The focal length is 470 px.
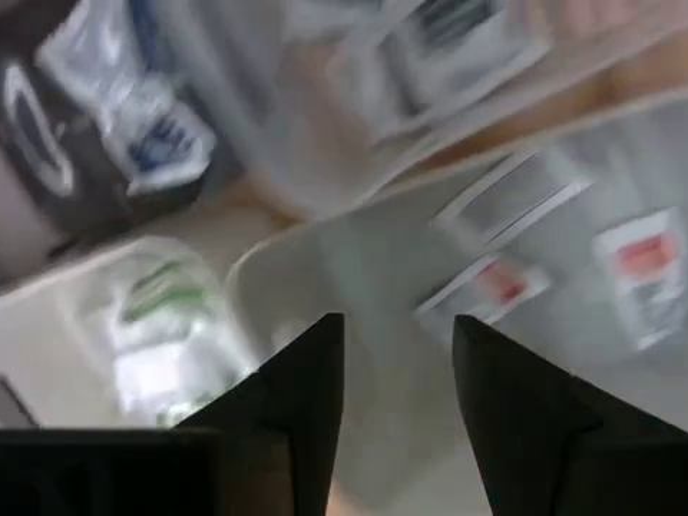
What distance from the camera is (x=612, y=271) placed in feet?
0.74

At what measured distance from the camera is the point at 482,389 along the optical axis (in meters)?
0.09

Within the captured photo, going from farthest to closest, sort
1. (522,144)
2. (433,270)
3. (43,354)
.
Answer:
(43,354) > (433,270) > (522,144)

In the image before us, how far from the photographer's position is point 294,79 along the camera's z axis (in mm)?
227

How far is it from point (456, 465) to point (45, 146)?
0.986ft

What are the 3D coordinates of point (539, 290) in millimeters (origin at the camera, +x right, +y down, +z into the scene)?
(104, 17, 240)

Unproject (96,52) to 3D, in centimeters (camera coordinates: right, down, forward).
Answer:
(-12.9, -10.8, 24.8)

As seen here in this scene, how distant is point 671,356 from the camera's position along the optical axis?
8.65 inches

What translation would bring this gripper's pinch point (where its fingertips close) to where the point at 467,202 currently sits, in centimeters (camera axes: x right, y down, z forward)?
(4.8, -4.8, 12.6)

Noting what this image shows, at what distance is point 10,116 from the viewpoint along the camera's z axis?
285 millimetres

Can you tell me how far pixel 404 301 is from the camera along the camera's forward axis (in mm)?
265

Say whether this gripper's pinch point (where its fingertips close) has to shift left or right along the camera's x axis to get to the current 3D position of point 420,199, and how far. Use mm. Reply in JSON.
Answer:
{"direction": "right", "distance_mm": 25}

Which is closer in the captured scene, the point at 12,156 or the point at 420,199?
the point at 420,199

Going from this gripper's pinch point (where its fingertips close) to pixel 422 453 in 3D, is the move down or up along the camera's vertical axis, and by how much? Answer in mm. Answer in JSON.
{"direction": "down", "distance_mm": 82}

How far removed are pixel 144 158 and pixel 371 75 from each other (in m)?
0.14

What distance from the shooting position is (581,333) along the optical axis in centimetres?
24.3

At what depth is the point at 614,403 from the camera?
0.211ft

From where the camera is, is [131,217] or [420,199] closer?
[420,199]

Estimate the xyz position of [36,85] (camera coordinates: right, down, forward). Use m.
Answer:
(-0.173, -0.097, 0.269)

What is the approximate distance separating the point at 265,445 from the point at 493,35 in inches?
8.11

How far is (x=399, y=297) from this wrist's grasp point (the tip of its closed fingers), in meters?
0.16

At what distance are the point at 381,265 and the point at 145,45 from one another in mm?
168

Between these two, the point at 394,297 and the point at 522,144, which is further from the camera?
the point at 394,297

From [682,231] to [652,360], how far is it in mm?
65

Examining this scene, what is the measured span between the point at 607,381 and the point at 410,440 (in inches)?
4.12

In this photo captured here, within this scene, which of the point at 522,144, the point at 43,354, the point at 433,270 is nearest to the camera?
the point at 522,144

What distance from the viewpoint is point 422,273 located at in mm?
256
